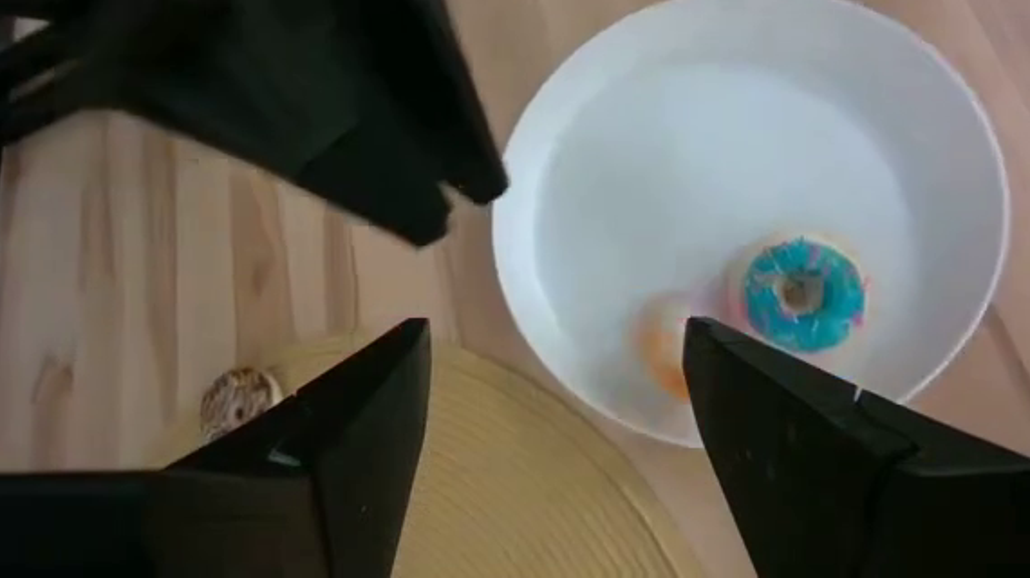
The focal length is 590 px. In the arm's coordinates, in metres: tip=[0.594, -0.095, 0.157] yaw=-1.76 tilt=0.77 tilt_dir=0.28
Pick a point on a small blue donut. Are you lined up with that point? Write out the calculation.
Small blue donut: at (803, 286)
Going straight down, the gripper lands at: (686, 398)
Error right in the image ≈ 0.049 m
Error up in the image ≈ 0.040 m
Image right, in the arm's axes = (cos(yaw), sin(yaw)) = (cos(-1.76), sin(-1.76)) = (-0.188, -0.982)
Image up, in the arm's axes = (-sin(yaw), cos(yaw)) = (0.982, -0.188)
Move = error right · image right + error up · image up = 0.049 · (-0.188, -0.982) + 0.040 · (0.982, -0.188) = (0.030, -0.056) m
Target = tip + move = (0.594, -0.095) + (0.030, -0.056) = (0.624, -0.151) m
Distance to move = √(0.030² + (-0.056)²) = 0.064 m
Lined up (within 0.02 m)? 0.064 ≥ 0.02, so no
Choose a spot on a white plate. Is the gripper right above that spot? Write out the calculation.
White plate: at (756, 114)
Going straight down, the gripper lands at: (686, 398)
Error right in the image ≈ 0.041 m
Error up in the image ≈ 0.122 m
Image right, in the arm's axes = (cos(yaw), sin(yaw)) = (cos(-1.76), sin(-1.76)) = (-0.188, -0.982)
Image up, in the arm's axes = (-sin(yaw), cos(yaw)) = (0.982, -0.188)
Move = error right · image right + error up · image up = 0.041 · (-0.188, -0.982) + 0.122 · (0.982, -0.188) = (0.112, -0.063) m
Target = tip + move = (0.594, -0.095) + (0.112, -0.063) = (0.706, -0.158) m
Distance to move = √(0.112² + (-0.063)²) = 0.129 m
Lined up (within 0.02 m)? 0.129 ≥ 0.02, so no
